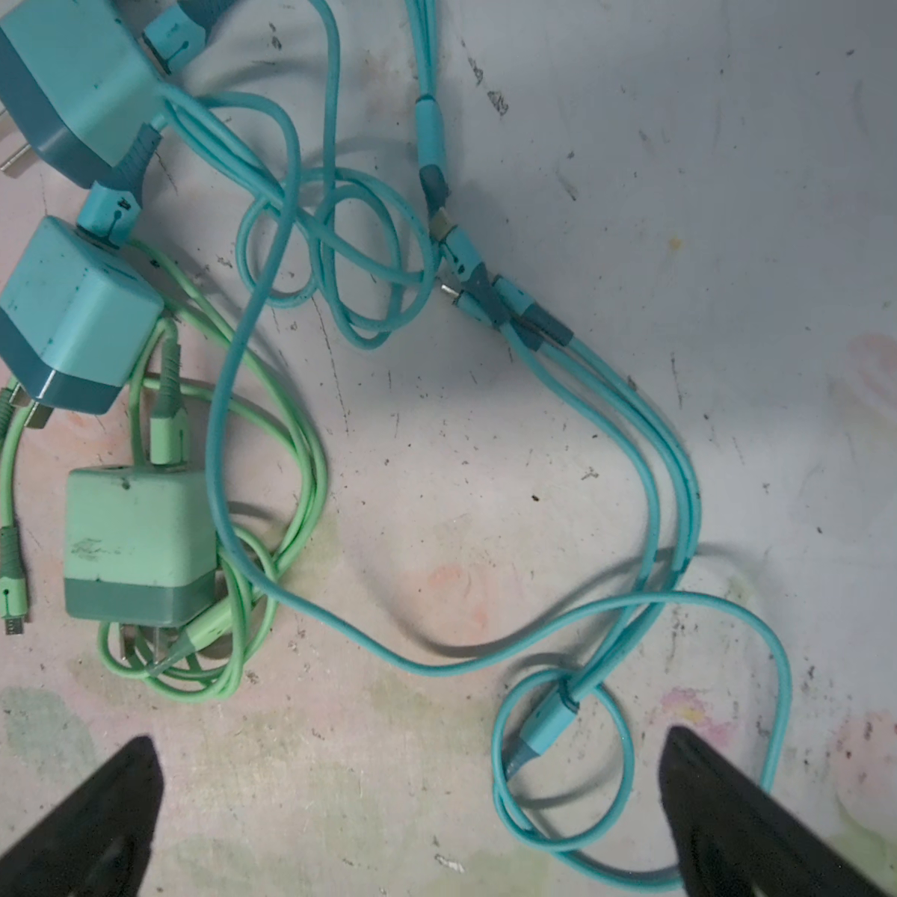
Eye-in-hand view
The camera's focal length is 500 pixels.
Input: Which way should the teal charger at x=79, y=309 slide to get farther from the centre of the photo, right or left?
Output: Left.
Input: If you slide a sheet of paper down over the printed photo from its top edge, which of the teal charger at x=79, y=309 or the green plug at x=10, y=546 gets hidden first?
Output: The teal charger.
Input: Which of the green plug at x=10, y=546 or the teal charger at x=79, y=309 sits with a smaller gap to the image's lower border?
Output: The green plug.
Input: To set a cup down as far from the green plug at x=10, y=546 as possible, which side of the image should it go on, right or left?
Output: Right.
